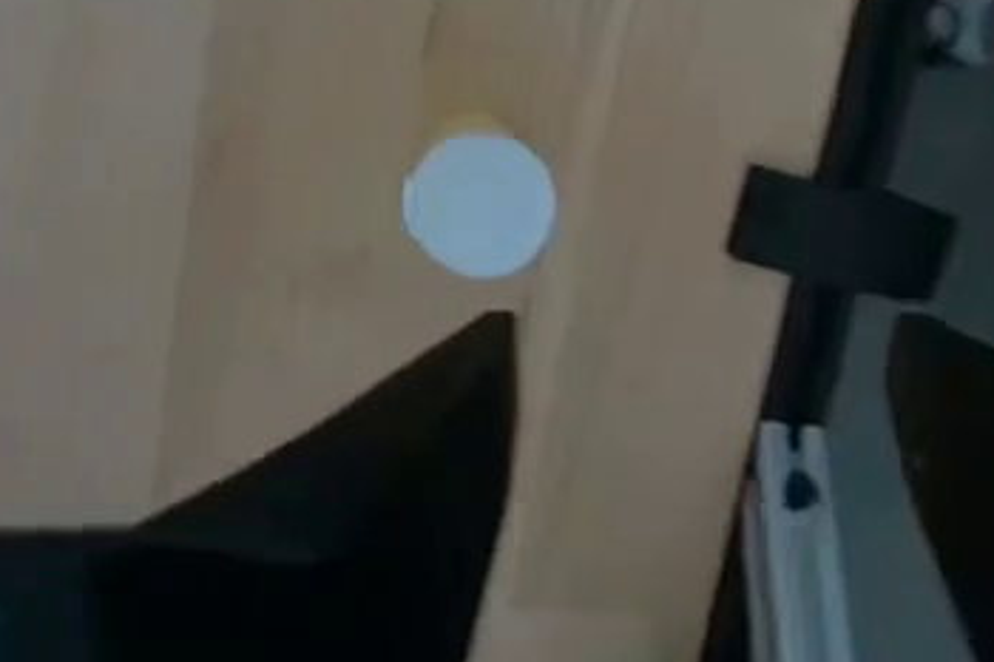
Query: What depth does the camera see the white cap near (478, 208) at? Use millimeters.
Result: Approximately 165 mm.
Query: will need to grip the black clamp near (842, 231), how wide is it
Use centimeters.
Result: I'd put it at 2.6 cm.
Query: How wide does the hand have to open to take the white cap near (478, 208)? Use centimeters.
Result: Roughly 2.7 cm.
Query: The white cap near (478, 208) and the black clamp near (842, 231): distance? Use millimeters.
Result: Approximately 110 mm.
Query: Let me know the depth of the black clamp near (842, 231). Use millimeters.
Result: I'd estimate 238 mm.
